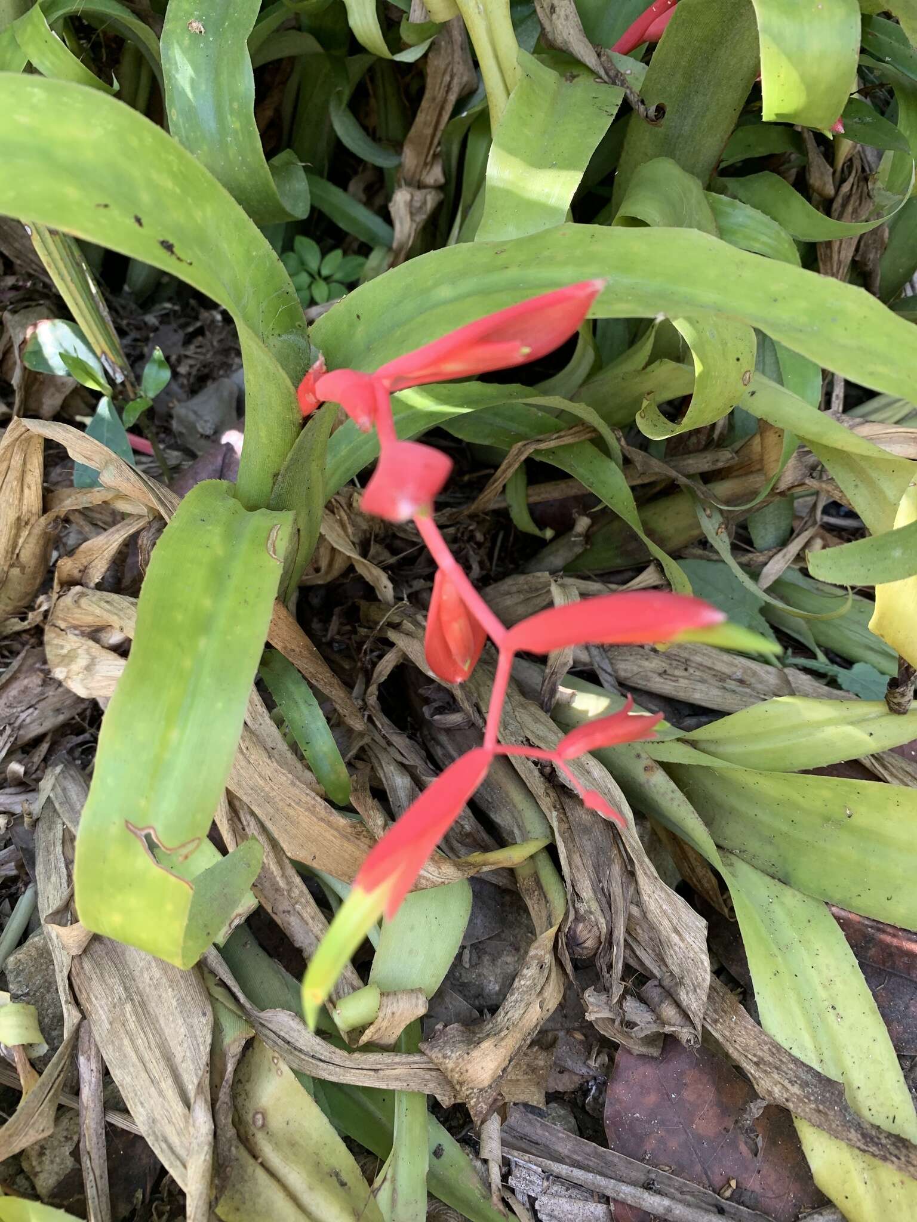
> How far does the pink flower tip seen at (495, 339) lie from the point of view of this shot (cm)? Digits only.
33.7
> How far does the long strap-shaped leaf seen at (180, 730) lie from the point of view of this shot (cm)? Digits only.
40.6
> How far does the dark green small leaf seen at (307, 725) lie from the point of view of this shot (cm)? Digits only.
53.5
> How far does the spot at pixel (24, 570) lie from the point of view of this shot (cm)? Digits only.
59.2
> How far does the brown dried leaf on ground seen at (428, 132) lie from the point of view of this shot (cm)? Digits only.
63.0
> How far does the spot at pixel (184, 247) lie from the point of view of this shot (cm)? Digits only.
41.8
